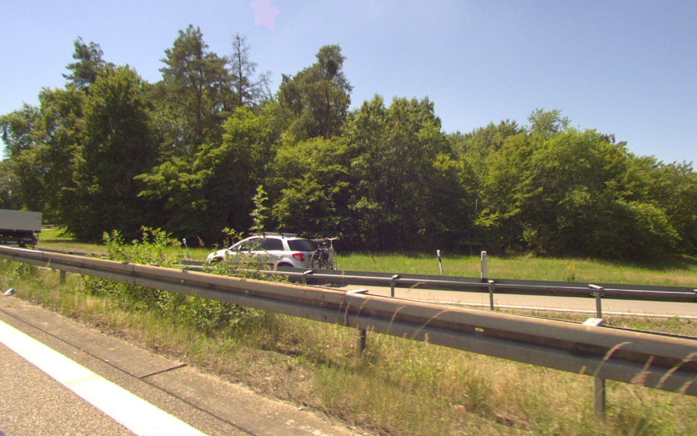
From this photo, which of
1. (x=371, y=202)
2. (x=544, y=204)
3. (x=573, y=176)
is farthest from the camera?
(x=544, y=204)

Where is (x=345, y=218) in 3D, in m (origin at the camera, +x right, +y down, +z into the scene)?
(-0.22, 0.08, 33.35)

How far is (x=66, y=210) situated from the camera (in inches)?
1548

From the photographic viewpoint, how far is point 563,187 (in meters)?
35.8

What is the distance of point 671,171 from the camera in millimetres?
38690

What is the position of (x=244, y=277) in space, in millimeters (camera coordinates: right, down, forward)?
(-2515, 1390, 10875)

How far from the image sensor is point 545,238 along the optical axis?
34.4m

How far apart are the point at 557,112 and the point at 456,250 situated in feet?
107

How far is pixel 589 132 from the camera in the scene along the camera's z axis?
34.3m

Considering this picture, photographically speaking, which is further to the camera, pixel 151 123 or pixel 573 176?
pixel 151 123

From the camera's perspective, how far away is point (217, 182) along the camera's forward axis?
35.2 metres

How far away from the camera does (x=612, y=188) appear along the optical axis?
3729 centimetres

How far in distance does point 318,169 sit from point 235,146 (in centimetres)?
672

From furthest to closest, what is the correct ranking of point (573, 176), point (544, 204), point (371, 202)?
point (544, 204) > point (573, 176) > point (371, 202)

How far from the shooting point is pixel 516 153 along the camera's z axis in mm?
36134

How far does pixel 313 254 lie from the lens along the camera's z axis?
1419 cm

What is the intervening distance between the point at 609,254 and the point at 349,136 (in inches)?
848

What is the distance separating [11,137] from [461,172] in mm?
40107

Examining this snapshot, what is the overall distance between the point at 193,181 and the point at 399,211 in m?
16.2

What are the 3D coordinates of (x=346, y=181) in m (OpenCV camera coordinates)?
(-0.11, -2.80, 35.50)

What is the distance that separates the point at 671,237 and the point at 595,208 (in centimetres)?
607

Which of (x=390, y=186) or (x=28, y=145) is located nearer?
(x=390, y=186)

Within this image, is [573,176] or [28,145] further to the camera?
[28,145]
